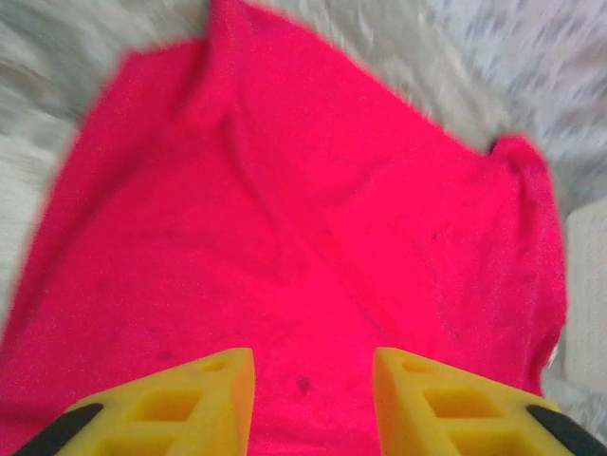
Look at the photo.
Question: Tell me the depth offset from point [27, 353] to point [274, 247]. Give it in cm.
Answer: 9.2 cm

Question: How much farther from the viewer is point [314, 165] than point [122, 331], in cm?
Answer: 10.0 cm

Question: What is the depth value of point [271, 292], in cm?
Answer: 28.4 cm

